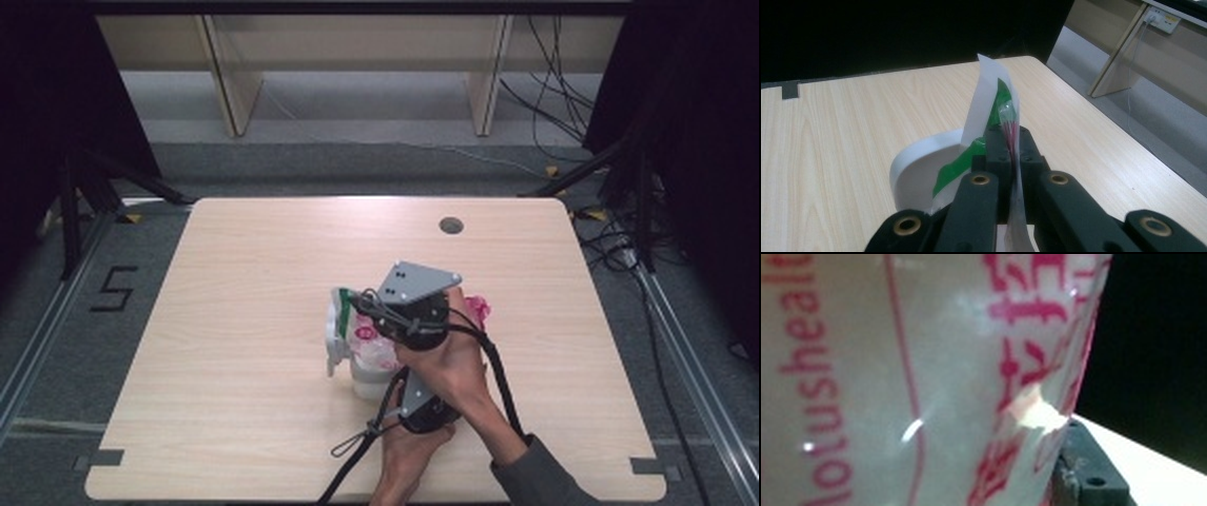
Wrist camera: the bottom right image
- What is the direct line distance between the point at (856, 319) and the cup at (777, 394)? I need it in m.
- 0.011 meters
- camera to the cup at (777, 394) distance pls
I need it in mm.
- 44 millimeters
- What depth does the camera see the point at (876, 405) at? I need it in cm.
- 5.0 centimeters
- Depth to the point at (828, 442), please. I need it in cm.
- 4.8 centimeters
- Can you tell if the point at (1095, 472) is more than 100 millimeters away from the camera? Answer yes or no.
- No
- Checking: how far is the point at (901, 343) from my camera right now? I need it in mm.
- 50 millimeters
